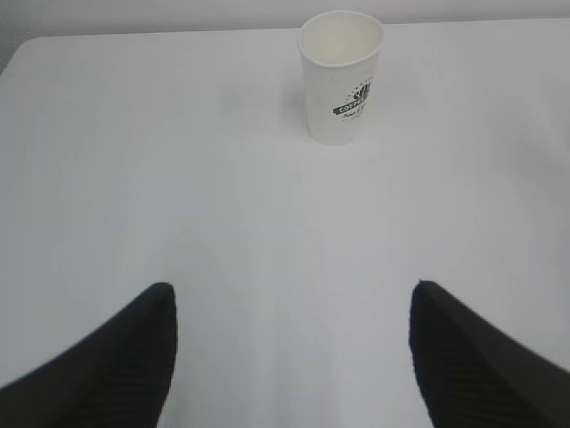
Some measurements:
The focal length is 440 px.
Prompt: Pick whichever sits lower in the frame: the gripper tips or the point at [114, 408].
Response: In the frame, the point at [114, 408] appears lower than the gripper tips.

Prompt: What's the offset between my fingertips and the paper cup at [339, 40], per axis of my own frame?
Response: 2.0 inches to the right, 2.5 inches up and 15.2 inches forward to get there.

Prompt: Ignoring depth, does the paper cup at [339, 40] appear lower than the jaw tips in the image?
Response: No.

